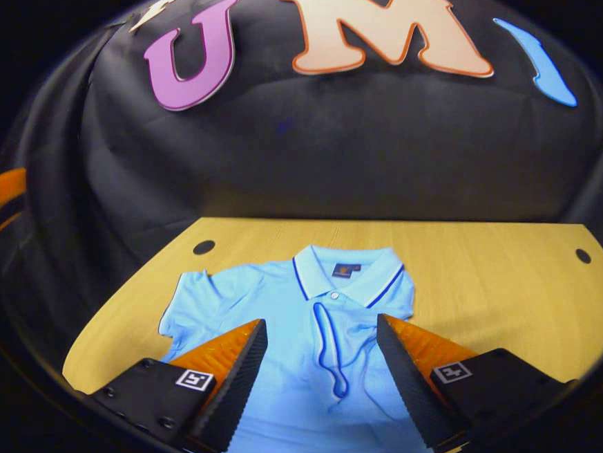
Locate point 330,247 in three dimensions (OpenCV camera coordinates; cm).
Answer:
(5.1, 4.2, 38.9)

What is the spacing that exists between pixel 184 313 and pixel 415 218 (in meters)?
0.458

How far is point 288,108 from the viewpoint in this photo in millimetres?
336

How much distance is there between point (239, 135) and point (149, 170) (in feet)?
1.090

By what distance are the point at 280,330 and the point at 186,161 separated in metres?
0.461

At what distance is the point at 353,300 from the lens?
27.0cm

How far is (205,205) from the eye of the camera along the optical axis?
1.794 ft

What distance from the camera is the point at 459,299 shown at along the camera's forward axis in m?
0.224

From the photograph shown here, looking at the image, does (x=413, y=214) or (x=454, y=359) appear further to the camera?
(x=413, y=214)

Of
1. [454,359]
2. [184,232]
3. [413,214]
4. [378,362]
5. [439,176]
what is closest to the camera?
[454,359]

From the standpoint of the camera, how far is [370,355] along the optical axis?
0.189 m

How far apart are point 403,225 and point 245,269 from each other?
0.309m

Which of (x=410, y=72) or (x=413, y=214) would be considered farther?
(x=413, y=214)

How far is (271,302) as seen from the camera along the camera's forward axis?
0.292 metres

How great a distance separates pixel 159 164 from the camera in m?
0.483

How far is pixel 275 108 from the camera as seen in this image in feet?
1.121

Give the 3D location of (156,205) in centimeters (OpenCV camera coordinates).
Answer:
(-43.9, -7.0, 56.0)

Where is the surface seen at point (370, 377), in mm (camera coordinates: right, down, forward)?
(65, 173, 166)

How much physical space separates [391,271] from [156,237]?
65.5 cm

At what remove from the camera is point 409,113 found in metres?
0.282

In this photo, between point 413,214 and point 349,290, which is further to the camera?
point 413,214

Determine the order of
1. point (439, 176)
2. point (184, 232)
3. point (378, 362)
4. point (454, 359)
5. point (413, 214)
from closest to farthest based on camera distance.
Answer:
1. point (454, 359)
2. point (378, 362)
3. point (439, 176)
4. point (413, 214)
5. point (184, 232)

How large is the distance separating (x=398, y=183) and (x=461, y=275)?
0.694ft
